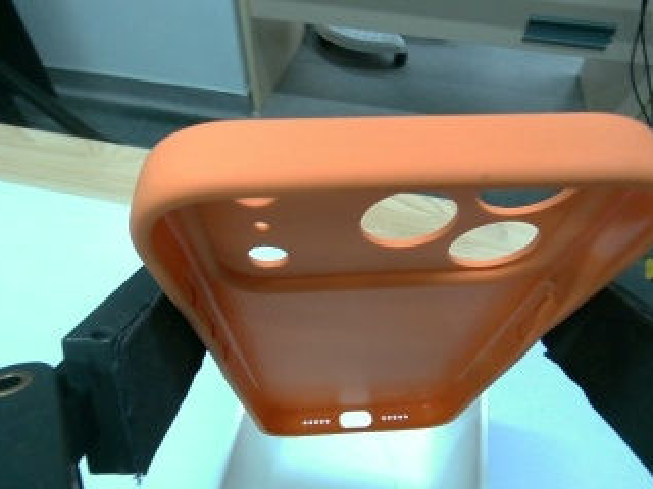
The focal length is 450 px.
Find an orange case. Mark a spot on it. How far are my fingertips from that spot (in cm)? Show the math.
Where the fingertips would meet: at (371, 269), depth ≈ 11.2 cm
Orange case: at (362, 329), depth ≈ 9.5 cm
Forward = object depth - fingertip depth = 9.5 - 11.2 = -1.7 cm
Right of the fingertips ≈ -0.3 cm
Down from the fingertips ≈ 1.2 cm
Total distance = √(forward² + right² + down²) = √((-1.7)² + (-0.3)² + 1.2²) = 2.1 cm
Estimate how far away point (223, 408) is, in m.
0.268
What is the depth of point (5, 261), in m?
0.338
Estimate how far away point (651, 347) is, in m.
0.070
